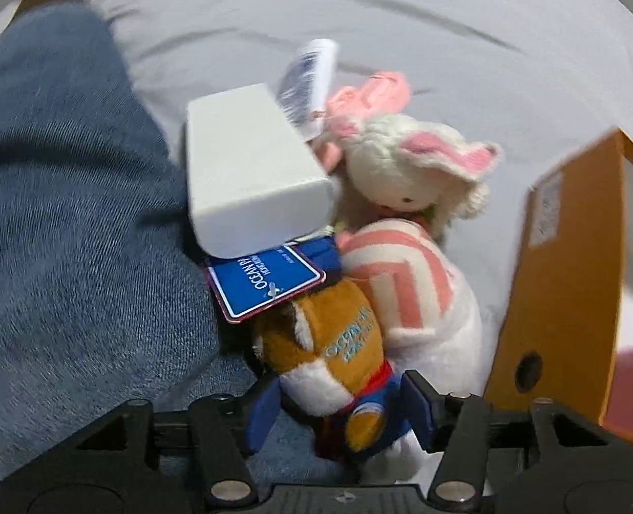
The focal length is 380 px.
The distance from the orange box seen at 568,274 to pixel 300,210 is 189 mm.
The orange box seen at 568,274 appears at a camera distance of 216 mm.
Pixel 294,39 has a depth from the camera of 294 mm.
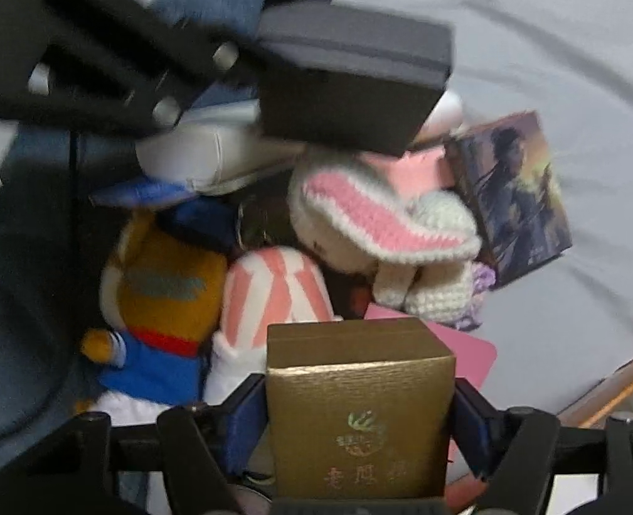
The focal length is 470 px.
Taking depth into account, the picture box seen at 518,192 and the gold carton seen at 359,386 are 191 mm apart.
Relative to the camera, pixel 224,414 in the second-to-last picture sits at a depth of 93 mm.
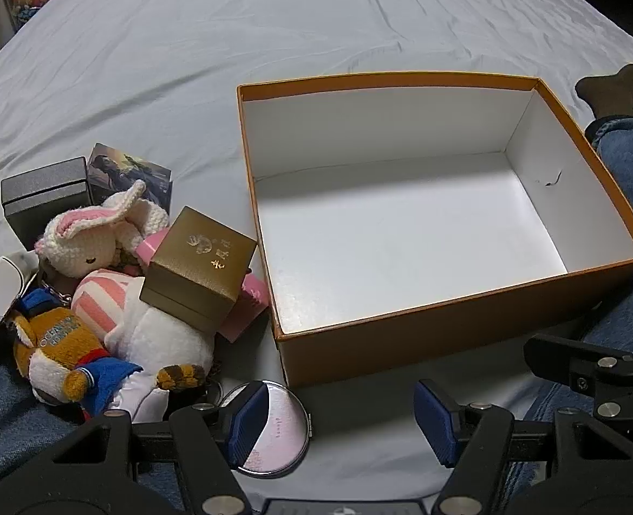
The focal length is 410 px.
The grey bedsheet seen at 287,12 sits 631 mm from the camera.
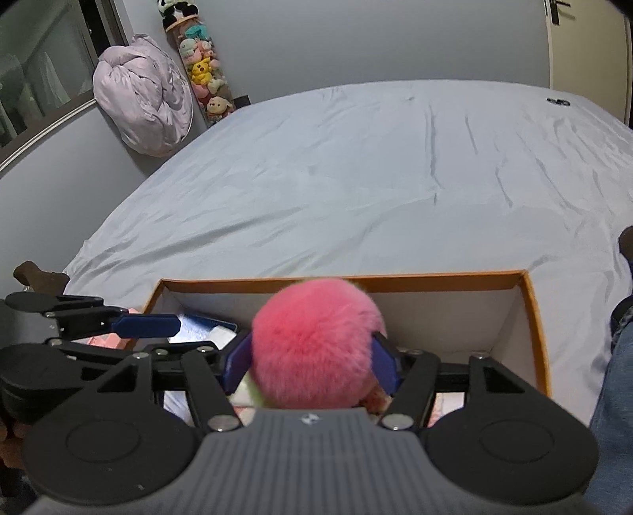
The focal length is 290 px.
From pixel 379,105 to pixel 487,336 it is 862 mm.
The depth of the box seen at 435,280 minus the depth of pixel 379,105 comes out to -666 mm.
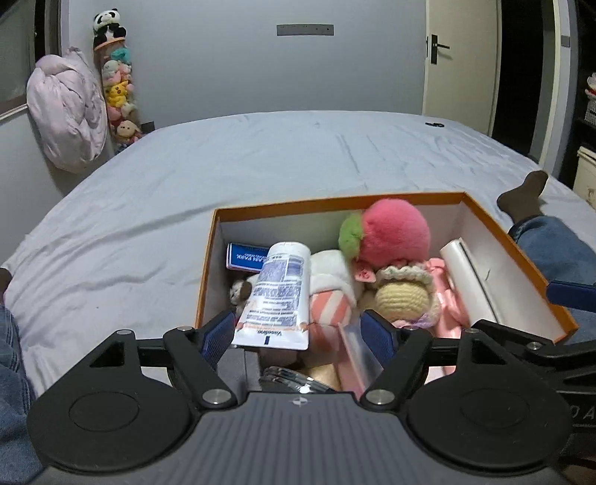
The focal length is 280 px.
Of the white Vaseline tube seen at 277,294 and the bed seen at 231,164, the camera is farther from the bed.
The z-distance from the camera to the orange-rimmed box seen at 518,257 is 214 mm.
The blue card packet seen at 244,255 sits 281 mm from the camera.
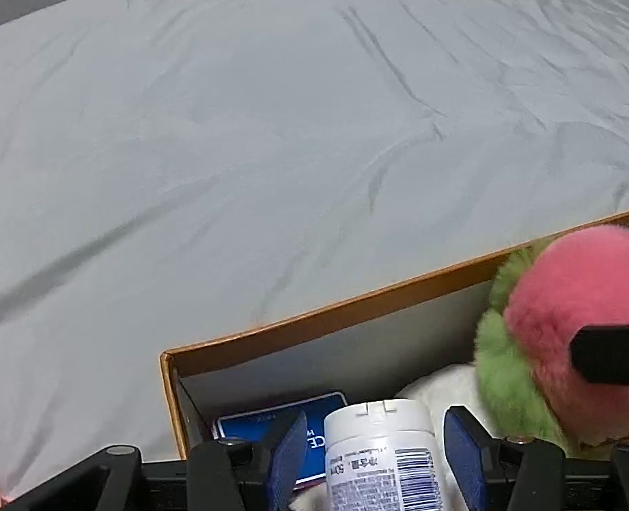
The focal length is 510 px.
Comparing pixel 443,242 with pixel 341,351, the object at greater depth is pixel 443,242.
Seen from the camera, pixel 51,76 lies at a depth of 626 mm.
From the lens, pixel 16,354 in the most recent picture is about 300 mm away.
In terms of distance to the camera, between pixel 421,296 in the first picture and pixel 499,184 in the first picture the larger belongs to pixel 499,184 in the first picture.
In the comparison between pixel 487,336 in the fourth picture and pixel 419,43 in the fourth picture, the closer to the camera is pixel 487,336 in the fourth picture.
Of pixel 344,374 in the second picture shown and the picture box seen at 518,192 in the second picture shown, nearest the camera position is pixel 344,374 in the second picture shown.
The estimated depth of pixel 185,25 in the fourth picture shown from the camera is 1564 mm.
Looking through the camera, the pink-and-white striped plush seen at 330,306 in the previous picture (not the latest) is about 238 mm away.
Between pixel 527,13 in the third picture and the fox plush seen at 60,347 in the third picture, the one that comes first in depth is the fox plush seen at 60,347 in the third picture.
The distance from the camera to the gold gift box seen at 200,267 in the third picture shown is 236 mm.
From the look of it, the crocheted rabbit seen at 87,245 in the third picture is 258 mm from the camera.
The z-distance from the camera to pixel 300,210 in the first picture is 148 mm.
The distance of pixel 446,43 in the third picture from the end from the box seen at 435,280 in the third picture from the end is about 2017 mm.
